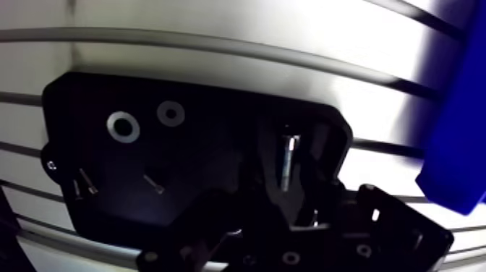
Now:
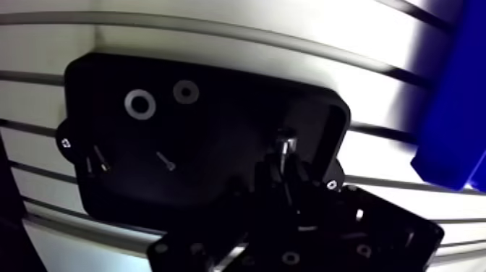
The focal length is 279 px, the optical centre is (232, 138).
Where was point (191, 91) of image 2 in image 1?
[176, 112]
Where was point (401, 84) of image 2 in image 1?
[407, 96]
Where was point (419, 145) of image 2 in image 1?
[425, 159]
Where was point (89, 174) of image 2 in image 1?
[77, 197]
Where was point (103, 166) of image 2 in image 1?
[90, 189]
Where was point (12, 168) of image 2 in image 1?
[3, 187]
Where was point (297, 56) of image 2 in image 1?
[293, 70]
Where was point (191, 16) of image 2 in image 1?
[173, 29]
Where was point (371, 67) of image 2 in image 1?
[374, 79]
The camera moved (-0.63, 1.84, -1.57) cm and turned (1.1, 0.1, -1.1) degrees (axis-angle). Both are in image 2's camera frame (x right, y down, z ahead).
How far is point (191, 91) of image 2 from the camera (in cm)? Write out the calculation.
Same point in image 1: (176, 112)
Lens distortion: small
With the camera's turn undone = (176, 112) rotated by (-1.1, -0.1, 1.1) degrees = (176, 116)
Shift in y = 116 - 91 = 25 px
Pixels from centre = 116 - 138 = -22 px
Depth = (focal length * move down - pixels from centre * move ahead) / shift = (279 * 1.84 - (-22) * (-1.57)) / 25 = (513.36 - 34.54) / 25 = 478.82 / 25 = 19.2 cm
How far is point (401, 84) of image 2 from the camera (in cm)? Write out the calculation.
Same point in image 1: (407, 96)
Lens distortion: too large to triangulate
Depth by eye: about 18.2 cm
